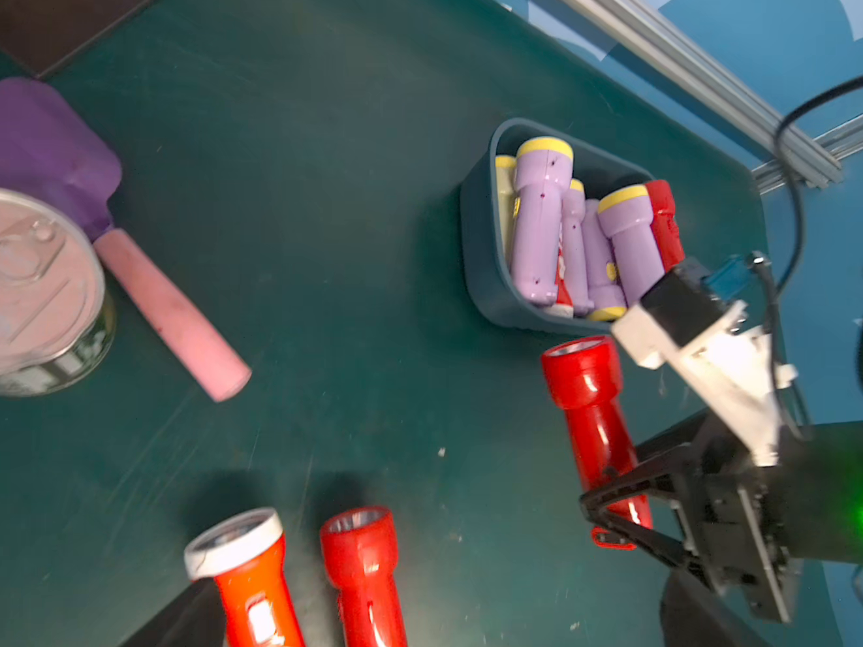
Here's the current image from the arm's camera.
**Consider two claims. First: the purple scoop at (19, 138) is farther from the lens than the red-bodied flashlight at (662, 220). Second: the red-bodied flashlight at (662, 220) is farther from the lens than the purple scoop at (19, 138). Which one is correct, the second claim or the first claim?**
The second claim.

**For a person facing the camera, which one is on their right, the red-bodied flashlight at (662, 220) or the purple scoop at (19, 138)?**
The purple scoop.

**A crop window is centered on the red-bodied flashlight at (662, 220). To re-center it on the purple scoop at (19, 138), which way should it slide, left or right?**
Left.

